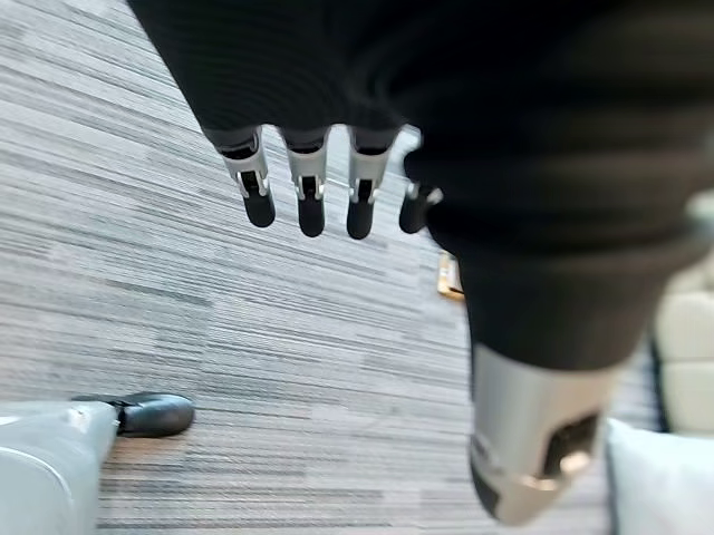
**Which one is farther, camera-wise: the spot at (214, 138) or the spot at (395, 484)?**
I think the spot at (395, 484).

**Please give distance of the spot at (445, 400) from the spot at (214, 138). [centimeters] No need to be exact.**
79 cm or so.

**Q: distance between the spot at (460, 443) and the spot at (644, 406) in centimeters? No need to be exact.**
74 cm

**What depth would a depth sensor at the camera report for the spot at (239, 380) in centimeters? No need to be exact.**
61 cm from the camera.

